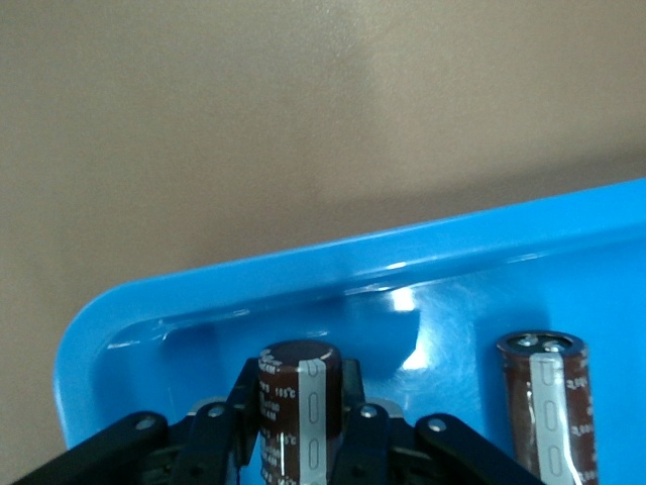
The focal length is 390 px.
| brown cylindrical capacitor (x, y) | (298, 399) |
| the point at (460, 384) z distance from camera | 158 mm |
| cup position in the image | Not in view |
